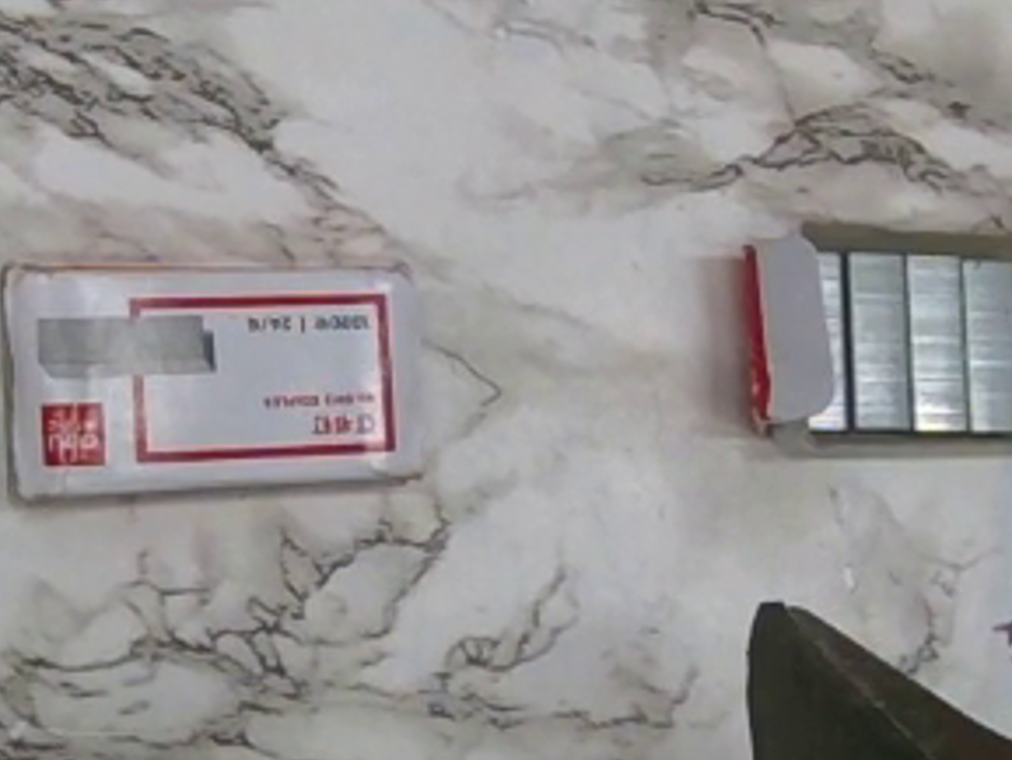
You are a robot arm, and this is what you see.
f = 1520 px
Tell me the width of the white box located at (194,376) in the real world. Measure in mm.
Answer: About 35 mm
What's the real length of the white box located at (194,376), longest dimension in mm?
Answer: About 65 mm
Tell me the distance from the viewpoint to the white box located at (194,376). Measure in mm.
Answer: About 248 mm
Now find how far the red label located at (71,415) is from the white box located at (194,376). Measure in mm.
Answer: About 21 mm
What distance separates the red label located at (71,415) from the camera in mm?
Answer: About 243 mm
